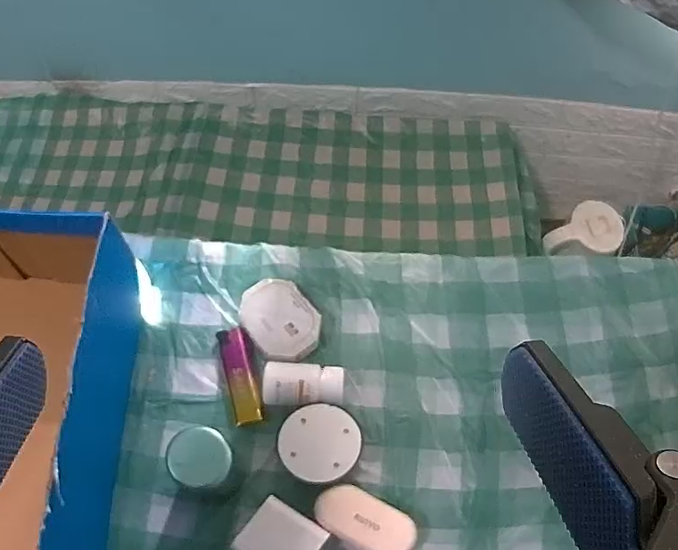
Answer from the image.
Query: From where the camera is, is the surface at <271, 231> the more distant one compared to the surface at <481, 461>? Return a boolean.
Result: true
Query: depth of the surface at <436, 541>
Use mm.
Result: 368 millimeters
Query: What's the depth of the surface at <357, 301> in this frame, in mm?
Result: 457 millimeters
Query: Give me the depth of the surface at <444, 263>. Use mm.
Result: 475 millimeters
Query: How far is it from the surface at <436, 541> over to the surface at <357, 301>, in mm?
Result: 205 millimeters
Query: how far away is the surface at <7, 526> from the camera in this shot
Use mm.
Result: 351 millimeters
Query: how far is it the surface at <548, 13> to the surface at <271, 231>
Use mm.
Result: 578 millimeters
